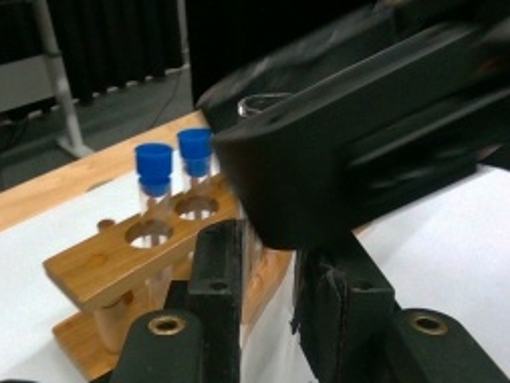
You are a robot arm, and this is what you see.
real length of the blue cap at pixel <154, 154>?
Roughly 0.021 metres
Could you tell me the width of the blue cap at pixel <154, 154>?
Roughly 0.013 metres
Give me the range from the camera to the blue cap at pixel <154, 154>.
Roughly 0.183 metres
